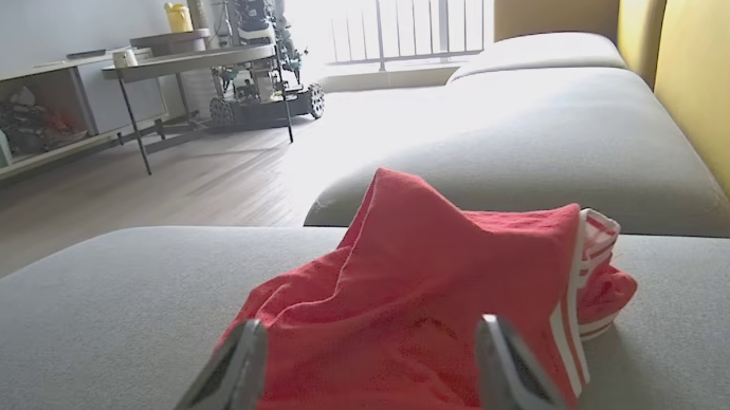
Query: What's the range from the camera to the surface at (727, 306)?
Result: 0.33 meters
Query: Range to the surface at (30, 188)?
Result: 2.47 meters
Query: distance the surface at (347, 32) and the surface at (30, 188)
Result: 2.41 meters
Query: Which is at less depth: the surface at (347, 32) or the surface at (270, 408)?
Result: the surface at (270, 408)
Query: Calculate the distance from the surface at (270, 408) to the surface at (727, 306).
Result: 0.29 meters
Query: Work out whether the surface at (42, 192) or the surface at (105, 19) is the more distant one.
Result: the surface at (105, 19)
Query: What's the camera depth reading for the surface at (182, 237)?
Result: 0.59 meters
